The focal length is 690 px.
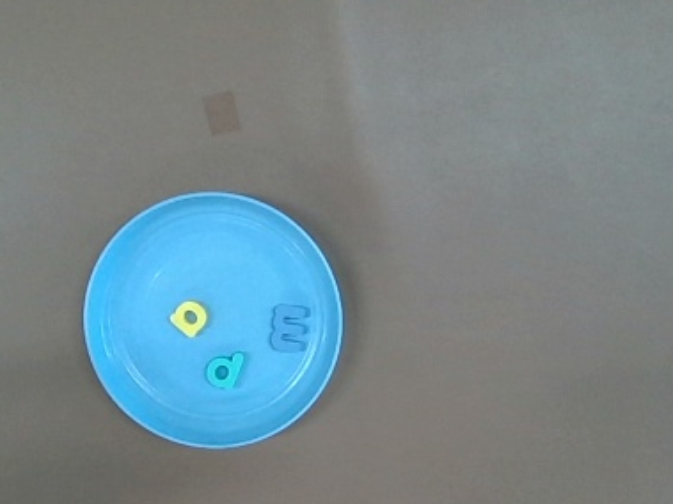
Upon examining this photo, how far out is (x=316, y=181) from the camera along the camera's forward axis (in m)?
0.540

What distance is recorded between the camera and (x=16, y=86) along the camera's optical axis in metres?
0.521

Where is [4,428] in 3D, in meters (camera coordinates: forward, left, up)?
(0.533, 0.272, -0.144)

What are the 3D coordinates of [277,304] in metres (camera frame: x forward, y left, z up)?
(0.539, 0.046, -0.042)

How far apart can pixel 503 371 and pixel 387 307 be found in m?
0.107

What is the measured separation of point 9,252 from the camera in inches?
20.71

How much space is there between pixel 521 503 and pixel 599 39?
36.8cm

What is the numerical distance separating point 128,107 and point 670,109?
1.353 ft

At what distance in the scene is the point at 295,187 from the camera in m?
0.539

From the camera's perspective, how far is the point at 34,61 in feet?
1.709

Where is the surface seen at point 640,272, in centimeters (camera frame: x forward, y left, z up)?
(56.1, -23.8, -1.7)

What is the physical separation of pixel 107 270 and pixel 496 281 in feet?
0.991

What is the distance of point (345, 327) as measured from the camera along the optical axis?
547 mm

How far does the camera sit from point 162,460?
1.780 feet

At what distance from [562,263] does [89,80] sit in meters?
0.391

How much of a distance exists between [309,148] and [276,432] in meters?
0.221

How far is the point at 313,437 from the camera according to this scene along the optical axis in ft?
1.805

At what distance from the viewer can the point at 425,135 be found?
544mm
